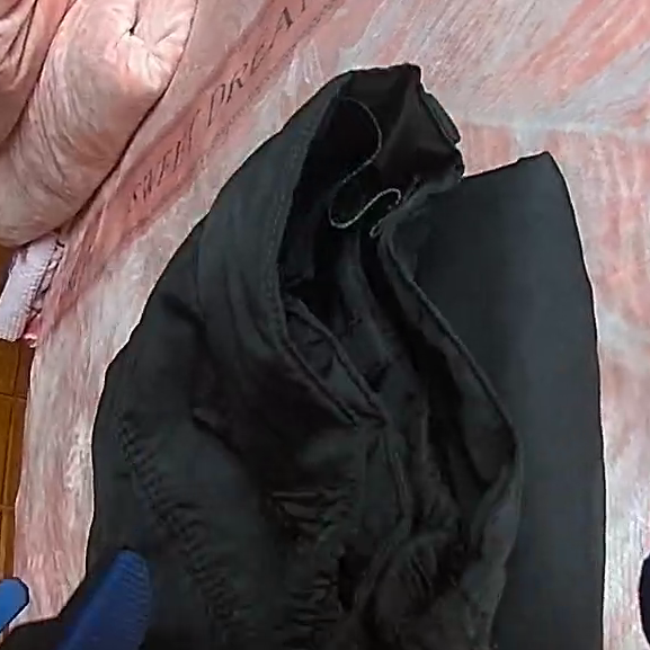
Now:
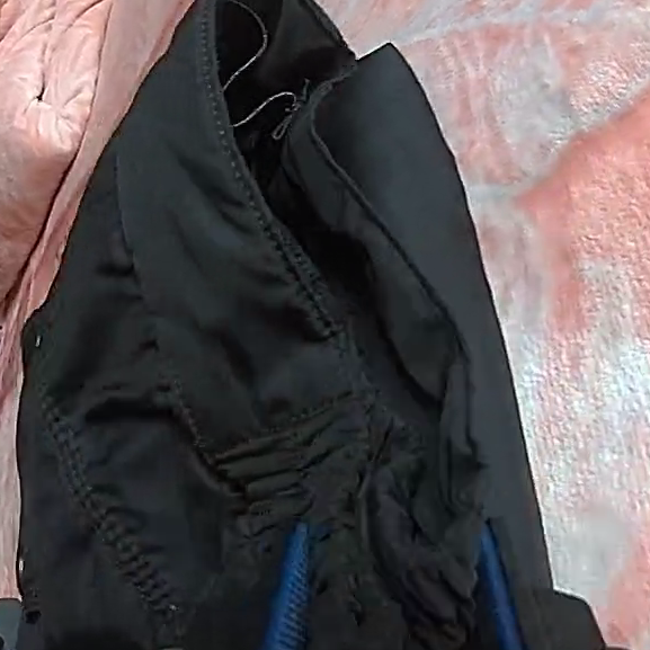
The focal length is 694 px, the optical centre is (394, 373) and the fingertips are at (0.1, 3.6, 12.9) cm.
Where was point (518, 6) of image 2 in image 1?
out of view
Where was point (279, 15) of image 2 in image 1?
[398, 114]
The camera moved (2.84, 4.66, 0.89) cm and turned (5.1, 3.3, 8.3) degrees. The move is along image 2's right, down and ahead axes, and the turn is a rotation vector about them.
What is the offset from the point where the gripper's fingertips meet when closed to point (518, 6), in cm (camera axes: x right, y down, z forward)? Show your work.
In image 1: out of view, so can't triangulate
Depth ≈ 18.7 cm
Right of the camera ≈ 3.8 cm
Down from the camera ≈ -11.2 cm
Offset = (right, down, depth) − fingertips = (3.8, -11.2, 18.7) − (0.1, 3.6, 12.9) = (3.7, -14.8, 5.8) cm
Between the fingers? no
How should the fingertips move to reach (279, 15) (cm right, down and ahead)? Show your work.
In image 1: (398, 114)
Lens distortion: too large to triangulate
Depth ≈ 19.1 cm
Right of the camera ≈ -3.5 cm
Down from the camera ≈ -11.0 cm
Offset = (right, down, depth) − fingertips = (-3.5, -11.0, 19.1) − (0.1, 3.6, 12.9) = (-3.6, -14.6, 6.2) cm
Between the fingers? no
